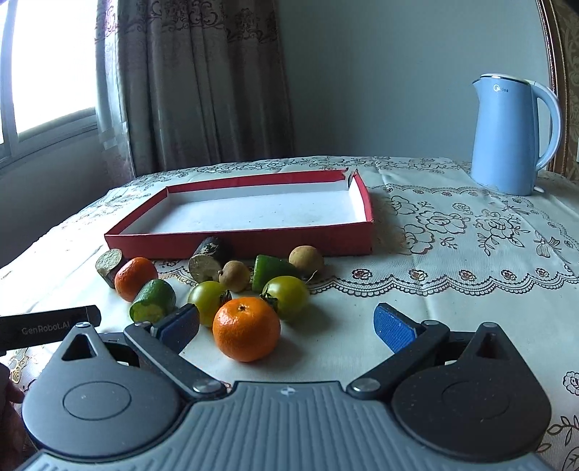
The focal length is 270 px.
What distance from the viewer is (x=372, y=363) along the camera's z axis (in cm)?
15.2

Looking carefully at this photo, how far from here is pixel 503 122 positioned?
0.34m

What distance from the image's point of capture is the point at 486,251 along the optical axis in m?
0.24

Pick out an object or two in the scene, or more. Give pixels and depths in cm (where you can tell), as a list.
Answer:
- small brown fruit (235,276): 22.1 cm
- curtain (203,83): 85.0 cm
- blue kettle (513,133)
- dark stub (108,263): 23.8 cm
- red tray (238,240): 25.7 cm

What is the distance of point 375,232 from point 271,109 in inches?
45.05

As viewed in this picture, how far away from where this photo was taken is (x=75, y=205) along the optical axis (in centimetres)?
74.5

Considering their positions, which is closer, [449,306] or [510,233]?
[449,306]

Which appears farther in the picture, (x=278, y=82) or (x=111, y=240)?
(x=278, y=82)

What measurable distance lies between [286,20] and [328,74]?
0.40 m

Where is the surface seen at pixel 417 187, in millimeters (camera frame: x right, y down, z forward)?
(223, -91, 418)

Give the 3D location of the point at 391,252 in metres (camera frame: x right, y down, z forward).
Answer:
(0.105, 0.011, 0.258)

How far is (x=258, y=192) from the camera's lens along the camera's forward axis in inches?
16.80

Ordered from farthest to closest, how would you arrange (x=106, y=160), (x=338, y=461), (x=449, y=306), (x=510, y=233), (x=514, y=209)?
(x=106, y=160) > (x=514, y=209) > (x=510, y=233) > (x=449, y=306) > (x=338, y=461)

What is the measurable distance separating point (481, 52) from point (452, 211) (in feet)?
3.04

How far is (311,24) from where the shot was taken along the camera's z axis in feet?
3.23

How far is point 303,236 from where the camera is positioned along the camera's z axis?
250 millimetres

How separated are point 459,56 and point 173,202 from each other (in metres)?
1.13

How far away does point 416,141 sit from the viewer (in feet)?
3.28
